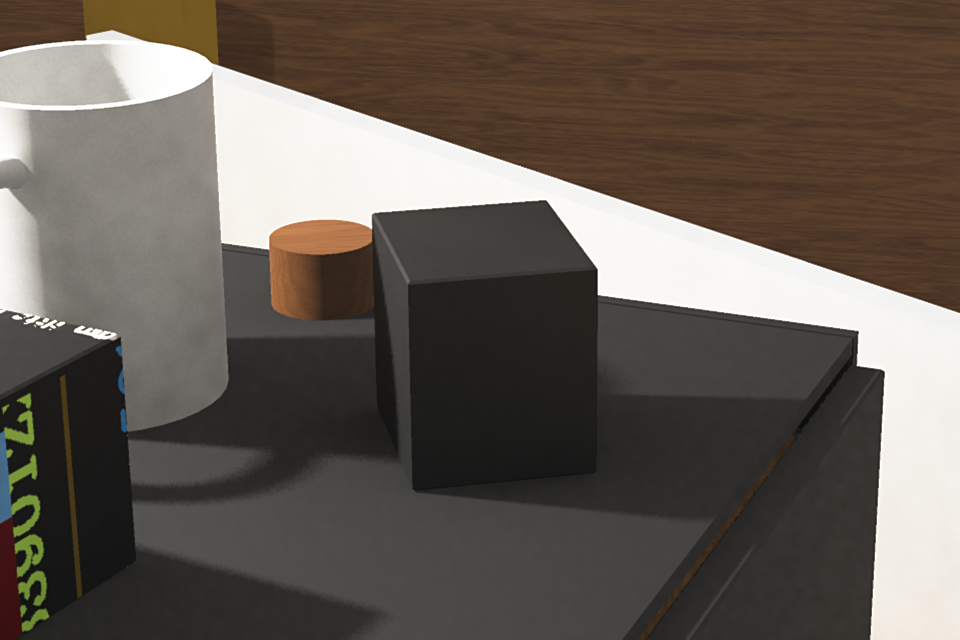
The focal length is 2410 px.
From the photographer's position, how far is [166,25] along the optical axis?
8.363 feet

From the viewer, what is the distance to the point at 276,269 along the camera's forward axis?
2.657 ft

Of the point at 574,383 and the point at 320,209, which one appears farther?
the point at 320,209

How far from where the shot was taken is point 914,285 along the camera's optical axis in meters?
2.83

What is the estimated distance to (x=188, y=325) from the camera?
0.72 metres

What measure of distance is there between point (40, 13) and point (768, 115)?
0.89 m

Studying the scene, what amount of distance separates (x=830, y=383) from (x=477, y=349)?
173 mm

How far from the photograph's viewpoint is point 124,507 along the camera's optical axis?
63.3cm

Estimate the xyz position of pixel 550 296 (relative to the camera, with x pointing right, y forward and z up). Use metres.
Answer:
(0.020, 0.669, 0.007)

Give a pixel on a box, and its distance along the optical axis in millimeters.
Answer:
(485,343), 670 millimeters

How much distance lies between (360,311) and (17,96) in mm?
138

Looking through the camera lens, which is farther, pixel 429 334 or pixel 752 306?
pixel 752 306

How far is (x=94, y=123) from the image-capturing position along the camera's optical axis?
68.7cm

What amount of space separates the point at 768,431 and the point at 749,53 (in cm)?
209.3

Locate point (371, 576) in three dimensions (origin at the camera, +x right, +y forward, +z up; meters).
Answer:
(-0.029, 0.633, -0.067)

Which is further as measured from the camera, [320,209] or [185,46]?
[185,46]

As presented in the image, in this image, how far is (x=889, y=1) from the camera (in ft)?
8.91

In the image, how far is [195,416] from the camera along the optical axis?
28.87 inches
